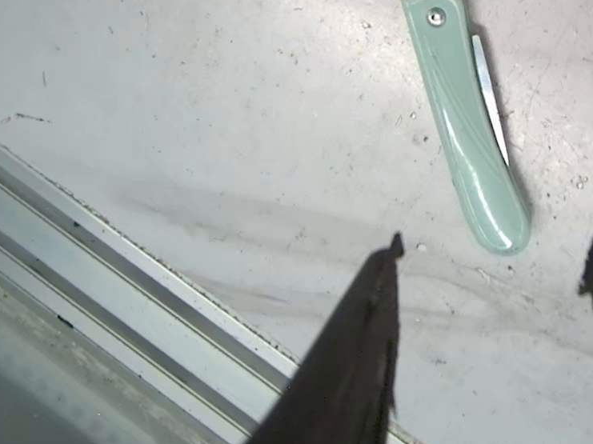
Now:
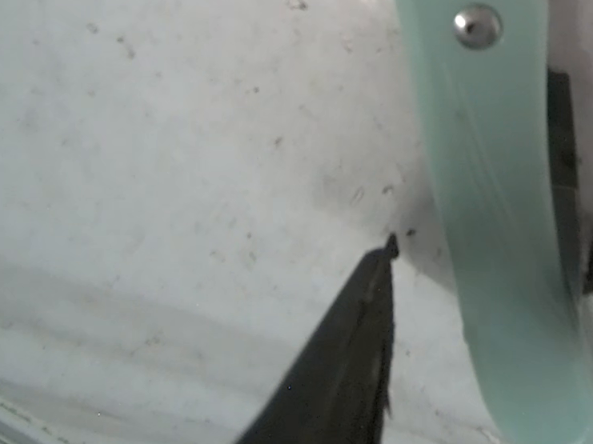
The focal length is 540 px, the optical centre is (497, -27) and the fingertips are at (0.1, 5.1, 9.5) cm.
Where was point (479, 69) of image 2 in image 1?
[439, 36]
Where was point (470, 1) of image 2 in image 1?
[432, 7]
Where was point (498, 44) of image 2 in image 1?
[445, 24]
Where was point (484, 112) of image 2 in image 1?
[445, 56]
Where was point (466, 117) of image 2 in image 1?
[437, 58]
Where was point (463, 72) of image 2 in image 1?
[433, 38]
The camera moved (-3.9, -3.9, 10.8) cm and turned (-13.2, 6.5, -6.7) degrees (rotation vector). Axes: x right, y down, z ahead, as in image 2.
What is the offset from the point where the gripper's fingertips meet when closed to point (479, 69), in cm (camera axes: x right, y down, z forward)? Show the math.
Match in image 1: (439, 36)
Lens distortion: small
Corrected for the turn = (439, 36) rotated by (13.2, -6.5, 6.7) degrees = (376, -100)
Disparity in y = -100 - 69 = -169 px
Pixels from centre = -100 - (-27) = -73 px
Depth = (focal length · move down - pixels from centre · move ahead) / disparity = (540 · (-3.9) - (-73) · 10.8) / (-169) = (-2106 - (-788.4)) / (-169) = -1317.6 / (-169) = 7.8 cm
Right of the camera = (x - centre x) · depth / focal length = (479 - 497) · 7.8 / 540 = -0.3 cm
Down from the camera = (y - centre y) · depth / focal length = (69 - (-27)) · 7.8 / 540 = 1.4 cm
From the fingertips = (right, down, depth) - fingertips = (-0.3, 1.4, 7.8) - (0.1, 5.1, 9.5) = (-0.4, -3.7, -1.7) cm
Between the fingers? no
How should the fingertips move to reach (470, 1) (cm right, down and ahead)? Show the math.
Match in image 1: (432, 7)
Lens distortion: small
Corrected for the turn = (432, 7) rotated by (13.2, -6.5, 6.7) degrees = (371, -131)
Disparity in y = -131 - 1 = -132 px
Pixels from centre = -131 - (-27) = -104 px
Depth = (focal length · move down - pixels from centre · move ahead) / disparity = (540 · (-3.9) - (-104) · 10.8) / (-132) = (-2106 - (-1123.2)) / (-132) = -982.8 / (-132) = 7.4 cm
Right of the camera = (x - centre x) · depth / focal length = (470 - 497) · 7.4 / 540 = -0.4 cm
Down from the camera = (y - centre y) · depth / focal length = (1 - (-27)) · 7.4 / 540 = 0.4 cm
From the fingertips = (right, down, depth) - fingertips = (-0.4, 0.4, 7.4) - (0.1, 5.1, 9.5) = (-0.5, -4.7, -2.1) cm
Between the fingers? no
